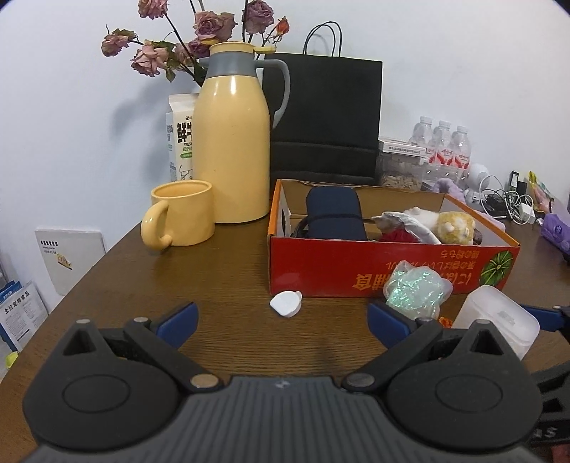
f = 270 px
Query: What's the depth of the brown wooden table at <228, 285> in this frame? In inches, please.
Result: Around 11.5 in.
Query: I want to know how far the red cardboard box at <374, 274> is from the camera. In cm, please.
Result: Depth: 25.9 cm.
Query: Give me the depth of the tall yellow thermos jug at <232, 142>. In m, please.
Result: The camera is 0.392 m from the tall yellow thermos jug at <232, 142>.
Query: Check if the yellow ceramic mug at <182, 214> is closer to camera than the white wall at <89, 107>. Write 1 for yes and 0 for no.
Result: 1
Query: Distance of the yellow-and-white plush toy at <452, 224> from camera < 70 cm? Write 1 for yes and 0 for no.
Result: 1
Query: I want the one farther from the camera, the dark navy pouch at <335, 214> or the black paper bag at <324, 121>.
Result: The black paper bag, it's more distant.
